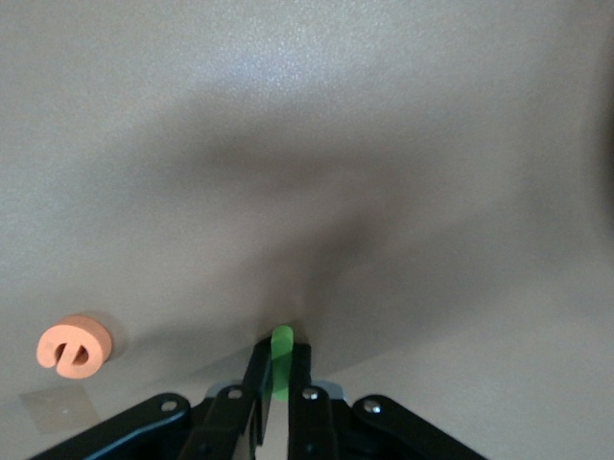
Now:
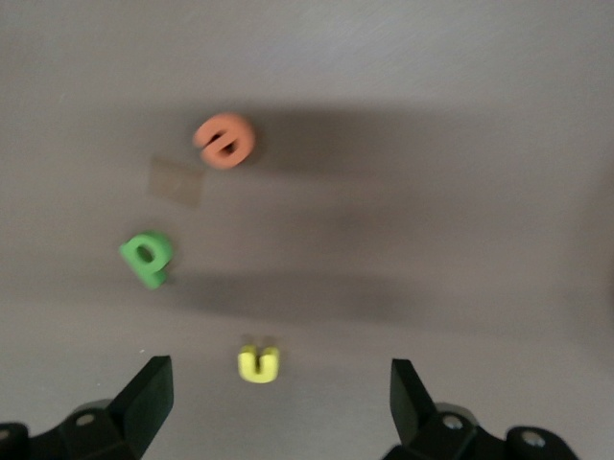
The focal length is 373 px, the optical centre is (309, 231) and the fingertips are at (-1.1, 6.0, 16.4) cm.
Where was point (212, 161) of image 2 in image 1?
[75, 372]
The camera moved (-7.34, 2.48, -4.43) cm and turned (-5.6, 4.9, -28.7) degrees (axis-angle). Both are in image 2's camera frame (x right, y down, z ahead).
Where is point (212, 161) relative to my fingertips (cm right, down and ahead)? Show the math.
In image 1: (75, 372)
Lens distortion: small
With the camera's turn undone = (75, 372) rotated by (5.6, -4.9, 28.7) degrees = (0, 199)
Parallax in x = 0 - 212 = -212 px
Pixels from centre = 0 - 309 = -309 px
Depth = (focal length * move right - pixels from centre * move ahead) / parallax = (373 * (-7.34) - (-309) * (-4.43)) / (-212) = (-2737.82 - 1368.87) / (-212) = -4106.69 / (-212) = 19.4 cm
Right of the camera = (x - centre x) * depth / focal length = (212 - 309) * 19.4 / 373 = -5.0 cm
Down from the camera = (y - centre y) * depth / focal length = (161 - 231) * 19.4 / 373 = -3.6 cm
Offset = (right, down, depth) - fingertips = (-5.0, -3.6, 19.4) - (-1.1, 6.0, 16.4) = (-3.9, -9.6, 3.0) cm
If I closed now, would that point be between the fingertips? no
